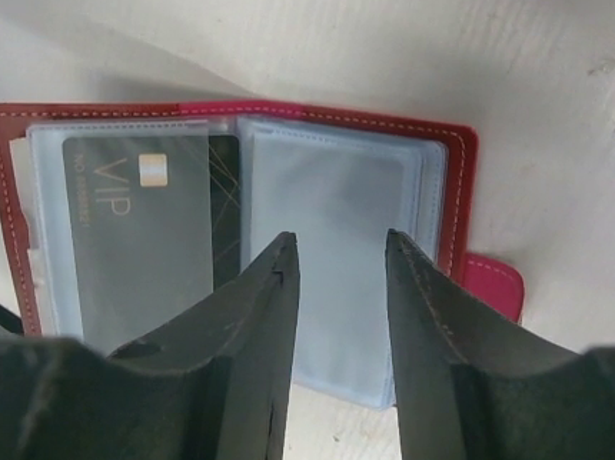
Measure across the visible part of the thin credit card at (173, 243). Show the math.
Actual size ≈ 5.5 cm
Opposite edges: (73, 243), (238, 243)
Apparent size = 238 - 73 = 165 px
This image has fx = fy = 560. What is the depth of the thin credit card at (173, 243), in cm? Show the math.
Distance from the camera = focal length · actual size / apparent size = 560 · 5.5 / 165 = 18.7 cm
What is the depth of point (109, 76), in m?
0.21
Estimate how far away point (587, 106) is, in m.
0.15
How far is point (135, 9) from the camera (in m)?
0.20
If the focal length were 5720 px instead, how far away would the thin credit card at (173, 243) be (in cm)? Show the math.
Distance from the camera = focal length · actual size / apparent size = 5720 · 5.5 / 165 = 190.7 cm
